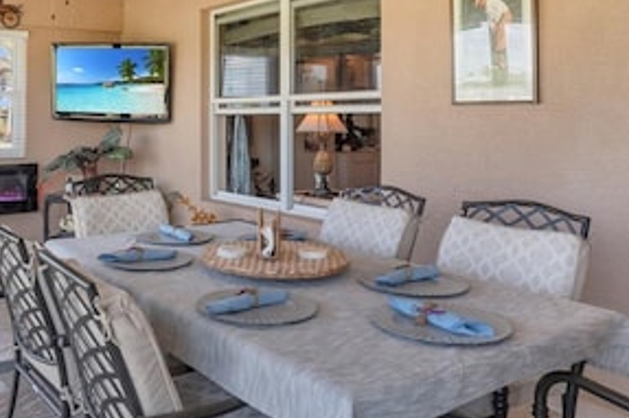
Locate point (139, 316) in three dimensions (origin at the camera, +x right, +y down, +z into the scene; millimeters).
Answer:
(-432, 260, 1506)

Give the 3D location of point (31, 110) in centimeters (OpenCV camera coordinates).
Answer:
(-278, -95, 562)

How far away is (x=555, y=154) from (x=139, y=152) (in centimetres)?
406

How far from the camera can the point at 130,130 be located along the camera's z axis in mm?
6060

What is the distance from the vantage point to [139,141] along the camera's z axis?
6.04 m

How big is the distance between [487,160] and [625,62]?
0.76 m

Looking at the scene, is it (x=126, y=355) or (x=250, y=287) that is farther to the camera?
(x=250, y=287)

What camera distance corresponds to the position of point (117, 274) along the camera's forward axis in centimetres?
226

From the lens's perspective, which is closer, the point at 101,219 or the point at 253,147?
the point at 101,219

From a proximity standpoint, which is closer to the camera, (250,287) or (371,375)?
(371,375)

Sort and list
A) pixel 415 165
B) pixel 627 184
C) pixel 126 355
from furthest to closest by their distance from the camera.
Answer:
pixel 415 165, pixel 627 184, pixel 126 355

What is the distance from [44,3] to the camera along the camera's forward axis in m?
5.48

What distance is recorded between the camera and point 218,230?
3.13 metres

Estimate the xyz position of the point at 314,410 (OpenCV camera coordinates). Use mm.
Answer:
(-19, 439, 1503)

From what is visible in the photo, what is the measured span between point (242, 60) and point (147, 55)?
1057 millimetres

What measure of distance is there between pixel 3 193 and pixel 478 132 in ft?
14.1

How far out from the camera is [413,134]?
3.73 meters

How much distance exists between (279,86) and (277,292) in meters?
2.95

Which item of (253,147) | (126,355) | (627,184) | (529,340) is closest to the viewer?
(126,355)

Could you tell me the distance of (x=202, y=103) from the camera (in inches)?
208

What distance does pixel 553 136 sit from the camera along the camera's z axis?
3.19 metres

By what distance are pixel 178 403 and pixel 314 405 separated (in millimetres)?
343

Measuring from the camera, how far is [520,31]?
3221 millimetres
